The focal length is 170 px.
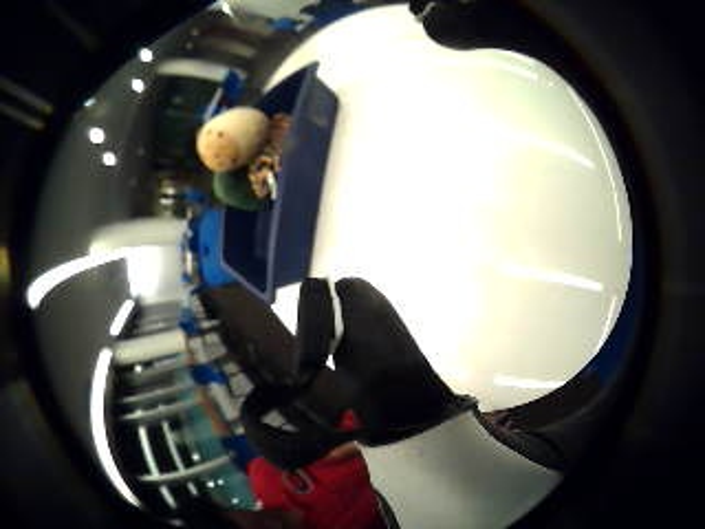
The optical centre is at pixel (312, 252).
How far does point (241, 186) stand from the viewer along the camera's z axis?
1.002 ft

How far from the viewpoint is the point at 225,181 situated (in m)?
0.297

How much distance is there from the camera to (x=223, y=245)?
0.396 m

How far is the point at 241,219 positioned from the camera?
412mm

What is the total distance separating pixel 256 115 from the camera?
0.222 m

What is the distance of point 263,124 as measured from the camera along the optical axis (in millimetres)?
234
